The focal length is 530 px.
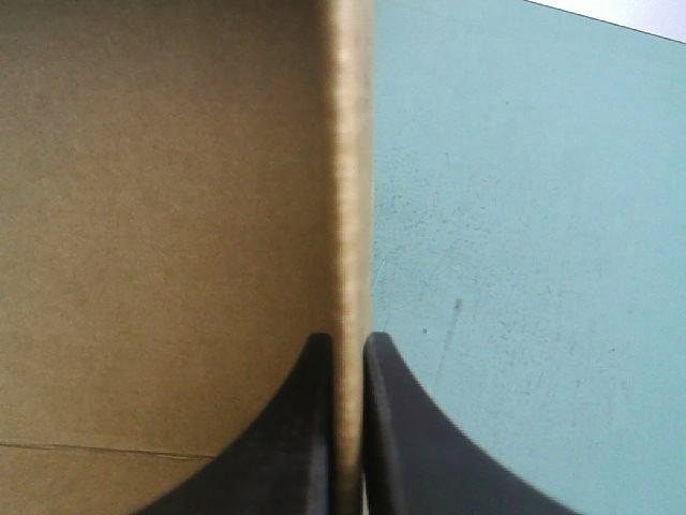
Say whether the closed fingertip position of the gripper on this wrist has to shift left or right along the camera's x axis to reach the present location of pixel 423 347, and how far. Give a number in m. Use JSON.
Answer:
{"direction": "right", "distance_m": 0.066}

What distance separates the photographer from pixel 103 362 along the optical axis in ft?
0.575

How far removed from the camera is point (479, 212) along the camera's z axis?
1.580 feet

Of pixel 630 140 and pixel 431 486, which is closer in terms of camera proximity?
pixel 431 486

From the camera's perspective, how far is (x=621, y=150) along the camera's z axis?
1.680 ft

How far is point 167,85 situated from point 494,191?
385 millimetres

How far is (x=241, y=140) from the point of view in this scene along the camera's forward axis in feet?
0.517

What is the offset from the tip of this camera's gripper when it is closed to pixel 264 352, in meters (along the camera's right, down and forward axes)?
(-0.026, 0.006, 0.047)

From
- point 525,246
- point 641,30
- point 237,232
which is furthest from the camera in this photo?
point 641,30

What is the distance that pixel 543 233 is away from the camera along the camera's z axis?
1.567ft

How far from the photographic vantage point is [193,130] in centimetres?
15.8

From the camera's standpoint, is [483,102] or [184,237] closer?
[184,237]

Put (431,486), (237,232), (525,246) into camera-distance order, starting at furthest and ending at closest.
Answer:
1. (525,246)
2. (237,232)
3. (431,486)

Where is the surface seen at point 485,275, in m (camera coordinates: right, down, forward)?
(0.124, 0.037, 0.460)

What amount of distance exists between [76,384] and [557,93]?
50.4 centimetres

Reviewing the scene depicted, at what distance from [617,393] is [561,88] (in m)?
0.293

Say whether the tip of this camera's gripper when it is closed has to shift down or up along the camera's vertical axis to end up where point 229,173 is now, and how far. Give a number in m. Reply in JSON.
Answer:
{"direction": "up", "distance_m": 0.050}

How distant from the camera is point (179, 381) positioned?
0.174 m

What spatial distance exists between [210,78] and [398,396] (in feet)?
0.356

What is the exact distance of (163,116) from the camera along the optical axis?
6.23 inches

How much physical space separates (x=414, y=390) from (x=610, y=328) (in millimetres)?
419

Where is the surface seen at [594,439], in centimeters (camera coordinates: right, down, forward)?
(19.7, 16.1, 41.7)

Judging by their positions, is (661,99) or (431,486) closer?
(431,486)

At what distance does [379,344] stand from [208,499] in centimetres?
5.5

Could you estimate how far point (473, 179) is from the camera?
0.493 meters

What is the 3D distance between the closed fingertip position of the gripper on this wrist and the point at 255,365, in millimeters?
57

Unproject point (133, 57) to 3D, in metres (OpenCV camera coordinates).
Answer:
(-0.061, -0.051, 0.156)
